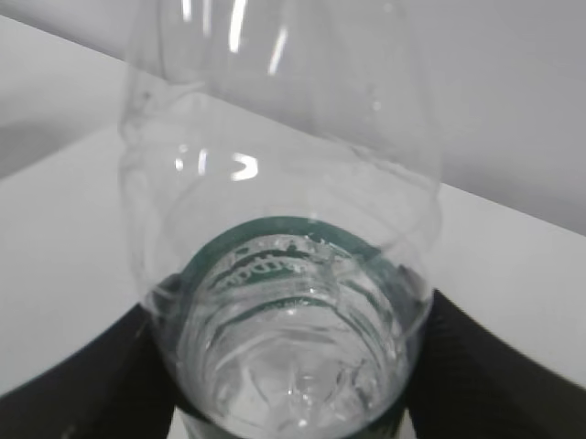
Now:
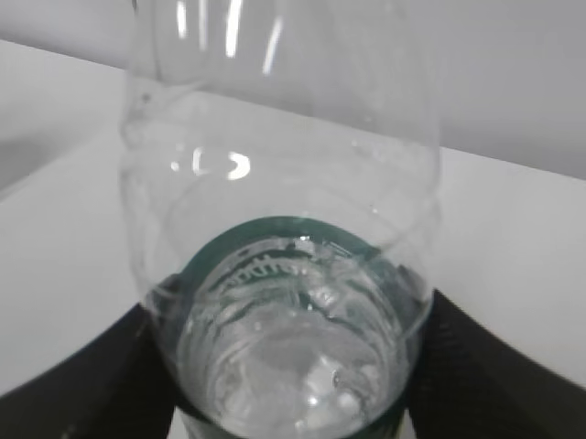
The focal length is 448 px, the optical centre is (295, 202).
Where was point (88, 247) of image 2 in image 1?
[89, 244]
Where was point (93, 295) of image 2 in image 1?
[94, 294]
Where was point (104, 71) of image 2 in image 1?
[109, 60]
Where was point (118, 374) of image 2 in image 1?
on the gripper
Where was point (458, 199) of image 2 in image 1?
[440, 232]
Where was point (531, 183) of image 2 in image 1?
[508, 222]
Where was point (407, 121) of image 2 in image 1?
[401, 148]
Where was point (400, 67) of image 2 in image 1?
[400, 98]
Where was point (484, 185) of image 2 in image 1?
[466, 220]
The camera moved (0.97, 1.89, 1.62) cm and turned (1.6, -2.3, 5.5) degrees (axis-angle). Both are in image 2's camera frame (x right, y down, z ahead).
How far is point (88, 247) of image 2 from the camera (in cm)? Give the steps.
In image 1: (89, 244)
Lens distortion: small
Without the rotation = (89, 244) rotated by (-1.6, 2.3, -5.5) degrees = (115, 274)
Disparity in x = 115 - 88 = 27 px
Pixels from centre = 115 - 295 = -180 px
Depth = (focal length * move right - pixels from centre * move ahead) / disparity = (448 * 0.97 - (-180) * 1.62) / 27 = (434.56 - (-291.6)) / 27 = 726.16 / 27 = 26.9 cm
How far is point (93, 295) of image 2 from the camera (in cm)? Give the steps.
In image 1: (94, 294)
Lens distortion: small
Without the rotation = (94, 294) rotated by (-1.6, 2.3, -5.5) degrees = (124, 323)
Disparity in x = 124 - 93 = 31 px
Pixels from centre = 124 - 295 = -171 px
Depth = (focal length * move right - pixels from centre * move ahead) / disparity = (448 * 0.97 - (-171) * 1.62) / 31 = (434.56 - (-277.02)) / 31 = 711.58 / 31 = 23.0 cm
